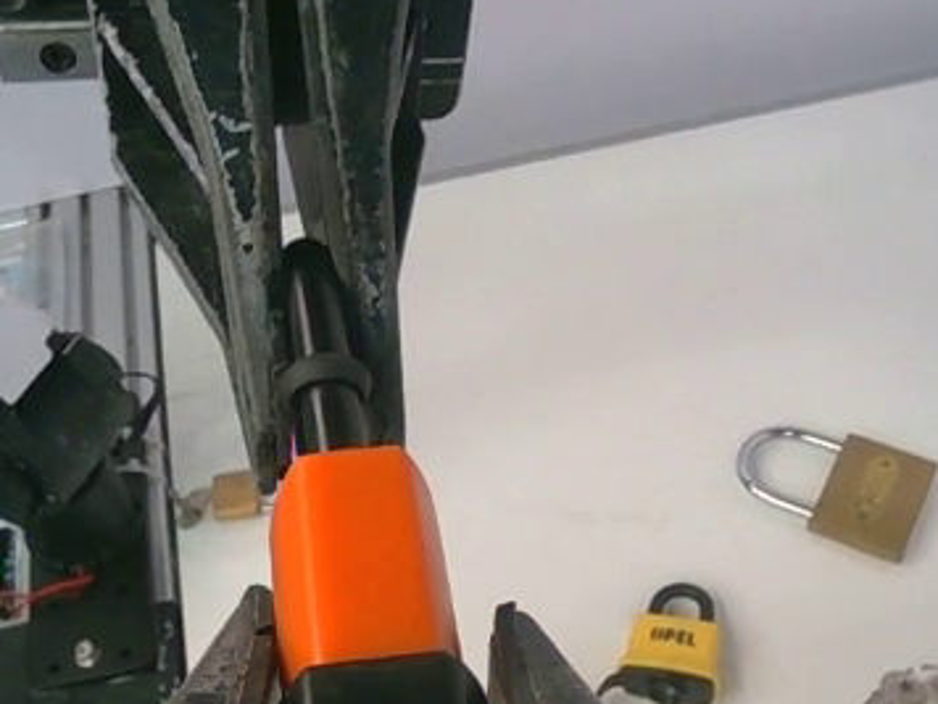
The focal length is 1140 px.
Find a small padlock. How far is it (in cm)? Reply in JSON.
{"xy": [870, 504], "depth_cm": 60.8}
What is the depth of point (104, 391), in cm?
57.8
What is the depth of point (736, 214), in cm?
76.4
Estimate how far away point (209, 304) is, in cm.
16.8
